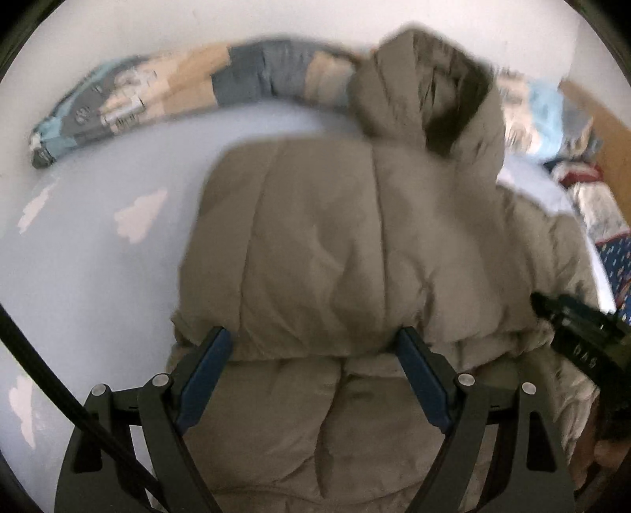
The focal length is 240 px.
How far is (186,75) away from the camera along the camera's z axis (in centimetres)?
30.4

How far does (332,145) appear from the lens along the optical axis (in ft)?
0.59

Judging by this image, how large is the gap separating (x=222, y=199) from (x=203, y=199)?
2.6 cm

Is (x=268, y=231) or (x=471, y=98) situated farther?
(x=471, y=98)

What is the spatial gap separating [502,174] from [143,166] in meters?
0.64

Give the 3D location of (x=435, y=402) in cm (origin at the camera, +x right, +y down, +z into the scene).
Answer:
(4.2, 4.8, 6.7)

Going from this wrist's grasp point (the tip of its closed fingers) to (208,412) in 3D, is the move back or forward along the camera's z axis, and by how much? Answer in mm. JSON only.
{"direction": "back", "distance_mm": 25}

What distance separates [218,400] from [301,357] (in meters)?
0.05

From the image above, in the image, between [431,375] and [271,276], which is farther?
[271,276]

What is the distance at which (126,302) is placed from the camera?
16.8cm

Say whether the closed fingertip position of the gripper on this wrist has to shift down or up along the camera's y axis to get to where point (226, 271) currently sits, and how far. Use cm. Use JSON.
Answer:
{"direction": "up", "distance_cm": 3.0}

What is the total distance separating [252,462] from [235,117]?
464mm

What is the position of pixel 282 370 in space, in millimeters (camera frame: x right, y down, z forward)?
(-17, 58, 123)

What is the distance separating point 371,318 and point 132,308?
194 mm

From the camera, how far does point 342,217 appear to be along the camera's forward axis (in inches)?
5.42

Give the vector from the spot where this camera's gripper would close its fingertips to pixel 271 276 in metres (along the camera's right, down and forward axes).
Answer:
(-0.021, -0.029, -0.009)

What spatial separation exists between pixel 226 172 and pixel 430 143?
31.1 centimetres

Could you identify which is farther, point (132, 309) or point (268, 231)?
point (132, 309)

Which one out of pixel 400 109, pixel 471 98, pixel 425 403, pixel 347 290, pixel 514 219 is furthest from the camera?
pixel 471 98

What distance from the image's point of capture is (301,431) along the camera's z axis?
106 mm

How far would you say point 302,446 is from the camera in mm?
102

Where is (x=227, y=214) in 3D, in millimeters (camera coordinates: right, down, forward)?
(-55, -31, 147)

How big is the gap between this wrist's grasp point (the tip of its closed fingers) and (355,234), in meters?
0.06

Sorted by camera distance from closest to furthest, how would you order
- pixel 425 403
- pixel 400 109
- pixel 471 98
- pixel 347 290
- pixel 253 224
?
1. pixel 425 403
2. pixel 347 290
3. pixel 253 224
4. pixel 400 109
5. pixel 471 98

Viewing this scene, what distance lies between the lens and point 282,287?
118mm

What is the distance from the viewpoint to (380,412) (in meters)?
0.11

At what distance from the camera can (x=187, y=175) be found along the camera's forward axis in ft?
0.87
